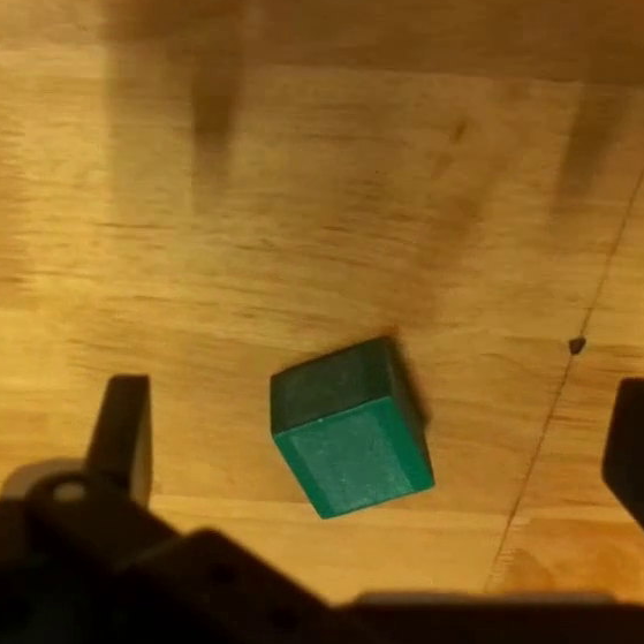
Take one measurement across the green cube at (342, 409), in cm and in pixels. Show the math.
Actual size ~ 4.7 cm
Edges: (325, 356), (374, 504)
Apparent size = sqrt((374 - 325)**2 + (504 - 356)**2) = 156 px
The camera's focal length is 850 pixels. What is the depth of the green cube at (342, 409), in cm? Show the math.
Distance from the camera = focal length * actual size / apparent size = 850 * 4.7 / 156 = 25.6 cm
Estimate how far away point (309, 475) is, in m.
0.252
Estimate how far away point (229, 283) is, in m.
0.245
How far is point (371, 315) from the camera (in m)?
0.248
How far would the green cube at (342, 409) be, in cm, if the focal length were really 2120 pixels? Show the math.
Distance from the camera = focal length * actual size / apparent size = 2120 * 4.7 / 156 = 63.9 cm
